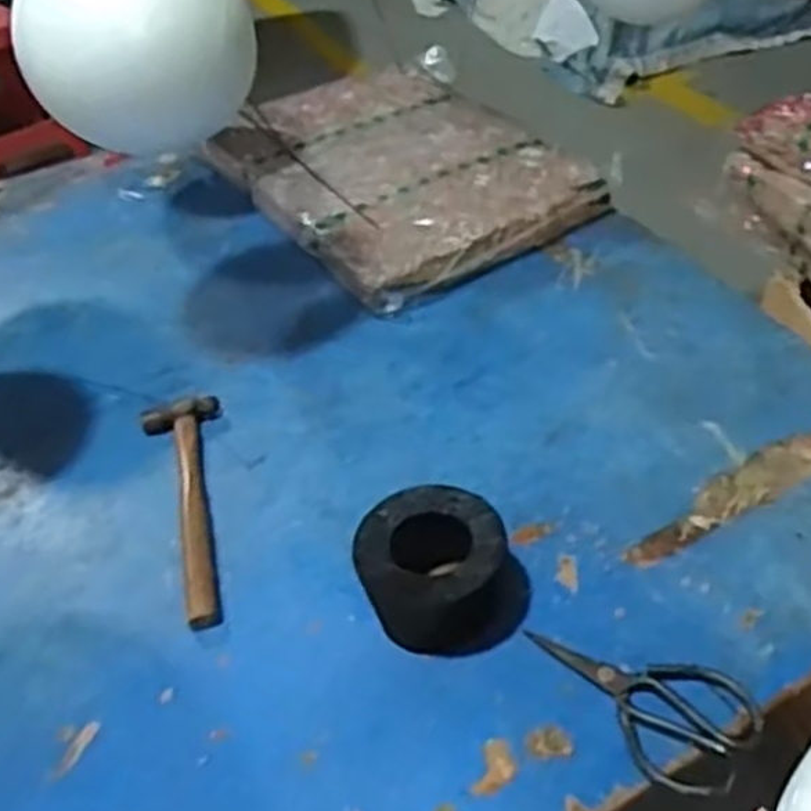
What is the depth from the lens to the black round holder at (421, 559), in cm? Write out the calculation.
Edge pixels: (430, 485), (430, 654)
True size across the line of sight ≈ 13.5 cm
Apparent size = 654 - 485 = 169 px
Focal length ≈ 1000 px
Distance = focal length × true size / apparent size = 1000 × 13.5 / 169 = 79.9 cm
